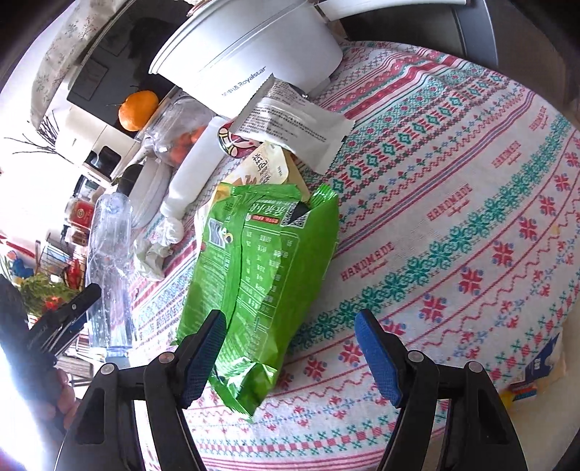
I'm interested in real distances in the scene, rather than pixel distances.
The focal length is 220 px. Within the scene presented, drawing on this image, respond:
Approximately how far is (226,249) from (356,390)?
147mm

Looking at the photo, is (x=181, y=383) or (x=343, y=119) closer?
(x=181, y=383)

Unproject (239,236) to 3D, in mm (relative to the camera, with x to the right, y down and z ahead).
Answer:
(-39, -14, 161)

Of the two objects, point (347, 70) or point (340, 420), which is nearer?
point (340, 420)

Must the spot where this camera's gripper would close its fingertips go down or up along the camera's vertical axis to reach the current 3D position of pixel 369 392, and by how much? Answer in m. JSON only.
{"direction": "down", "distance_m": 0.048}

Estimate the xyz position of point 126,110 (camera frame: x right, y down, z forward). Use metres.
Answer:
(-0.287, -0.252, 0.246)

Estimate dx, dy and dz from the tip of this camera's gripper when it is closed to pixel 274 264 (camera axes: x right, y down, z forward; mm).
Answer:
(-11, -31, 3)

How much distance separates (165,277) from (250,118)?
249mm

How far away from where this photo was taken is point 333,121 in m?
0.184

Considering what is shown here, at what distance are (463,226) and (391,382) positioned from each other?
0.342 feet

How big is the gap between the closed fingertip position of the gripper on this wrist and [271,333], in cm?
1.6

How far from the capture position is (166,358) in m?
0.070

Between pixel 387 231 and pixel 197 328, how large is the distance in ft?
0.634

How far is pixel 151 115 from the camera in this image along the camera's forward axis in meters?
0.285

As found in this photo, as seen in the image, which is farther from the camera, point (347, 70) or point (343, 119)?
point (347, 70)

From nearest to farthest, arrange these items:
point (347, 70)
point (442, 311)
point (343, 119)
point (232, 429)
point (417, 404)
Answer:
point (417, 404), point (442, 311), point (232, 429), point (343, 119), point (347, 70)

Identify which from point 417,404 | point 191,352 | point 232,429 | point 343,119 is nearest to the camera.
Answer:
point 417,404

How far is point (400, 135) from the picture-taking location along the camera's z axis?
151 millimetres

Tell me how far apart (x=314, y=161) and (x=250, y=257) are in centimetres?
10.3

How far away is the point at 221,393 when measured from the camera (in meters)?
0.159

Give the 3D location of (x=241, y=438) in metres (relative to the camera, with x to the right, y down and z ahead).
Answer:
(-0.044, 0.163, 0.145)

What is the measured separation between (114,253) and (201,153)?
7.07 inches

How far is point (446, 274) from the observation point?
10.8cm

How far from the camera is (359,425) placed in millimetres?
106

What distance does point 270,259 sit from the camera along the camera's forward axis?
13.6cm

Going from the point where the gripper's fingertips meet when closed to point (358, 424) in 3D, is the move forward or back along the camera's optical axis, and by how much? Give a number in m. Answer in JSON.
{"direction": "back", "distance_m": 0.022}

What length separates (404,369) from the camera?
6.6 cm
